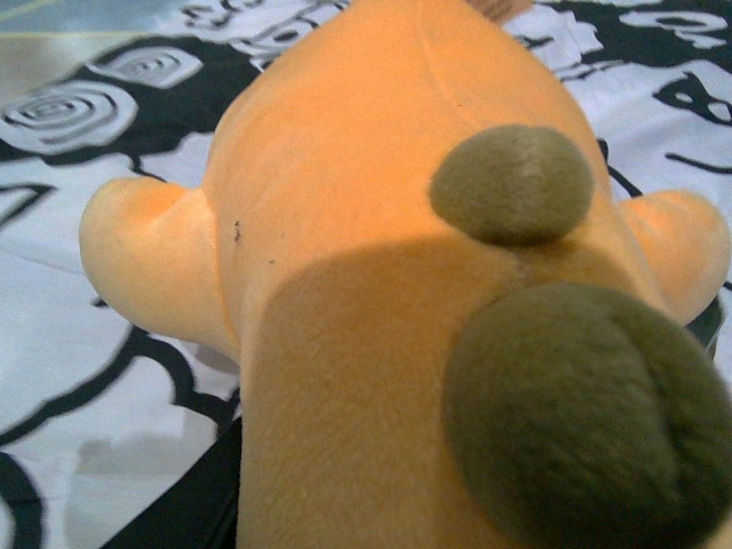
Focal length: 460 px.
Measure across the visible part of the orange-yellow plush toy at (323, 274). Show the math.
Actual size ≈ 18.2 cm
Edge pixels: (88, 274), (724, 274)
Size in pixels = 724 - 88 = 636 px
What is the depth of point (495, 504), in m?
0.055
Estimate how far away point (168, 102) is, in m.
0.427
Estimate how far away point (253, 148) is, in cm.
10.3
